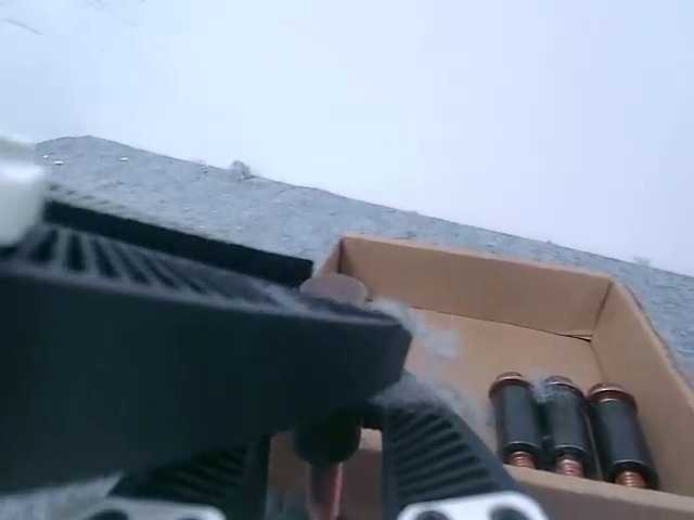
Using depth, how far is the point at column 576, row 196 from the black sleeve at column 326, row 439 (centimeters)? 35.1 cm
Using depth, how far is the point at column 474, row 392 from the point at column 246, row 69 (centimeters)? 38.5 cm
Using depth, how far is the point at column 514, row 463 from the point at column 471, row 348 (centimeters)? 8.7 cm
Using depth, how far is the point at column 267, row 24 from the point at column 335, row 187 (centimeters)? 16.1 cm
